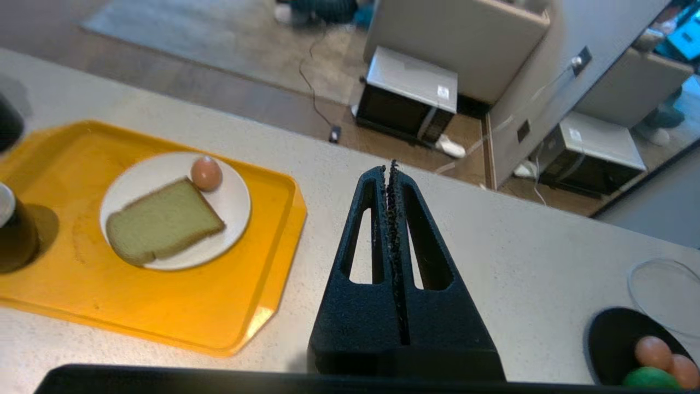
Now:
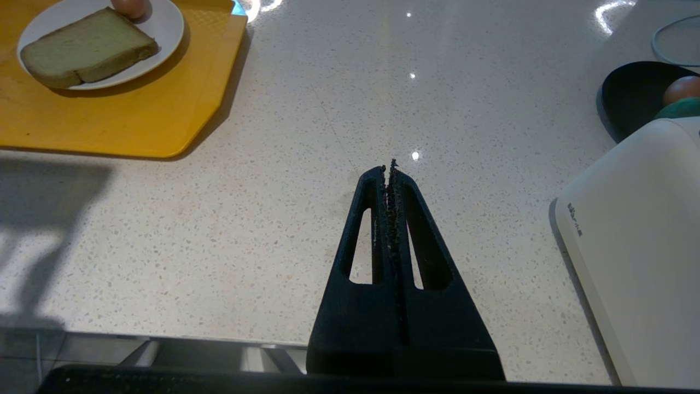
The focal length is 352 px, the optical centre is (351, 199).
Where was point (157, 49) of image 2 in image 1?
[225, 230]
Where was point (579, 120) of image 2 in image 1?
[568, 359]
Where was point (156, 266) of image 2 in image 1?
out of view
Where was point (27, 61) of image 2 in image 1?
[111, 235]
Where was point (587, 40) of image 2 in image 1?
[580, 271]
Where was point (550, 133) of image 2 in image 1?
[545, 371]
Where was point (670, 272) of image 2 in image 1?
out of view
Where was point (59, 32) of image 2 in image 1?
[142, 200]
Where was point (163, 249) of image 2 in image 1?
out of view
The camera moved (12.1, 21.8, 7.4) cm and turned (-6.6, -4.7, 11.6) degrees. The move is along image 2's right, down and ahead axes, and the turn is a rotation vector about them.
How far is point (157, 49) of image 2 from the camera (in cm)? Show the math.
In image 1: (225, 230)
Lens distortion: small
With the camera's turn undone = (225, 230) rotated by (6.6, 4.7, -11.6) degrees = (262, 210)
Shift in y = 210 - 49 = 161 px
Pixels from centre = 210 - 199 = 11 px
Depth = (focal length · move down - pixels from centre · move ahead) / shift = (352 · 21.8 - 11 · 7.4) / 161 = (7673.6 - 81.4) / 161 = 7592.2 / 161 = 47.2 cm
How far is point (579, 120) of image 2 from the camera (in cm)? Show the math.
In image 1: (568, 359)
Lens distortion: small
With the camera's turn undone = (568, 359) rotated by (6.6, 4.7, -11.6) degrees = (625, 271)
Shift in y = 271 - 120 = 151 px
Pixels from centre = 271 - 199 = 72 px
Depth = (focal length · move down - pixels from centre · move ahead) / shift = (352 · 21.8 - 72 · 7.4) / 151 = (7673.6 - 532.8) / 151 = 7140.8 / 151 = 47.3 cm
